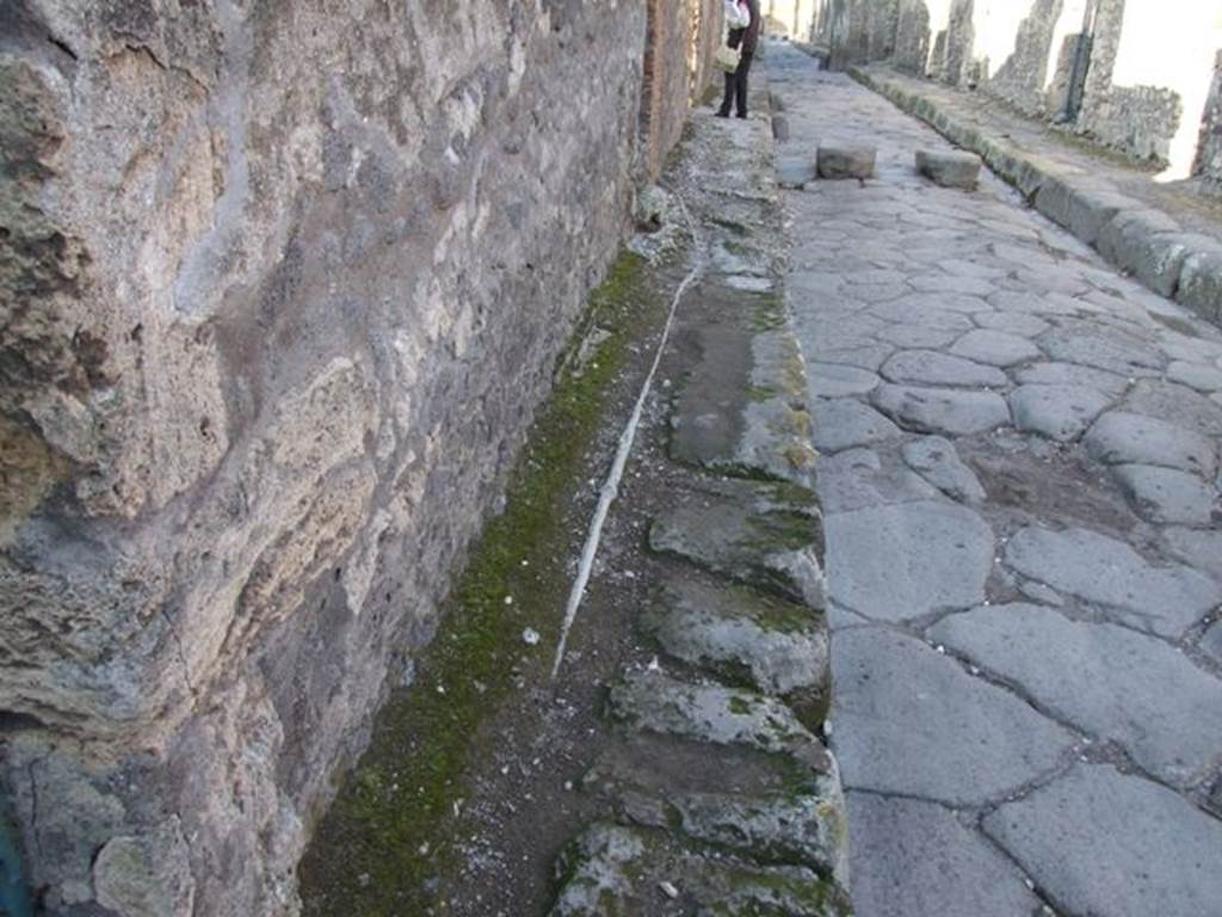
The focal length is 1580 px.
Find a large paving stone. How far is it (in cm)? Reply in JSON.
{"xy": [932, 722], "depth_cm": 337.0}
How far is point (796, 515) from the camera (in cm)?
352.5
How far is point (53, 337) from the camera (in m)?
1.949
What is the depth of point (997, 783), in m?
3.218
